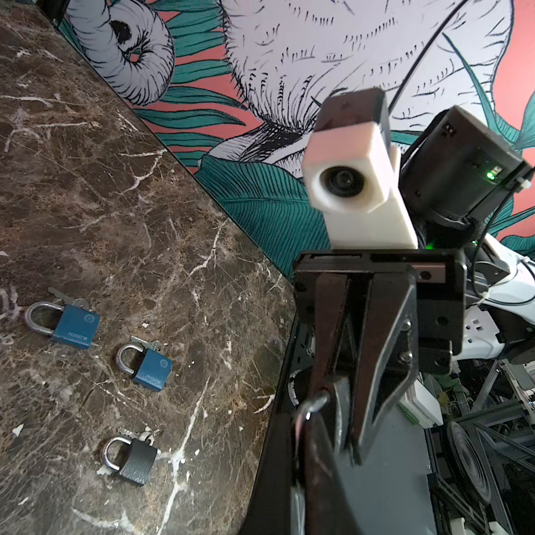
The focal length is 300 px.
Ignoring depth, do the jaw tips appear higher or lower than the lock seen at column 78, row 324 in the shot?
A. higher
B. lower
B
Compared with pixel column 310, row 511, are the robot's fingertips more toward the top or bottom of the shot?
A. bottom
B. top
B
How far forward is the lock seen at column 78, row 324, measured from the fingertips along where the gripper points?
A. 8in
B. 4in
A
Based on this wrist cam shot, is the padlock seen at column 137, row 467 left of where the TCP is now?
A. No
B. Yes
B
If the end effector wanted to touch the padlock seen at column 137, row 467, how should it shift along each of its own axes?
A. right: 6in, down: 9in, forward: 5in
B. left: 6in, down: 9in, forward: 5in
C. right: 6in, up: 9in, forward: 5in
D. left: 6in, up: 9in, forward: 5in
B
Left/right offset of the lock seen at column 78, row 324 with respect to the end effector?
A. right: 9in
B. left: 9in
B
